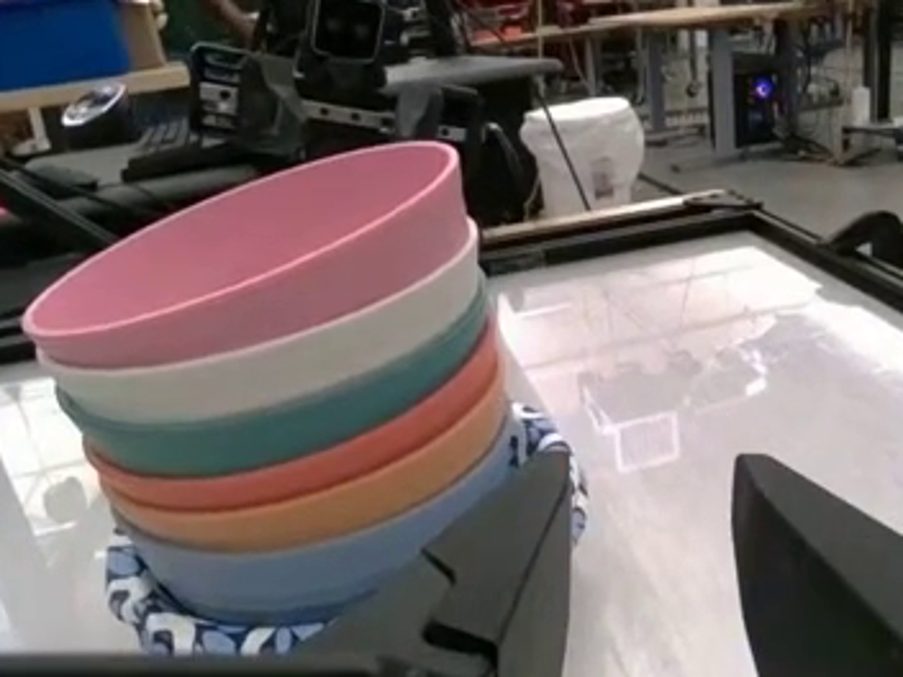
How far is the pink bowl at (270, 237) from the end effector fingertips?
1) 474 mm
2) 776 mm
3) 1271 mm
4) 289 mm
4
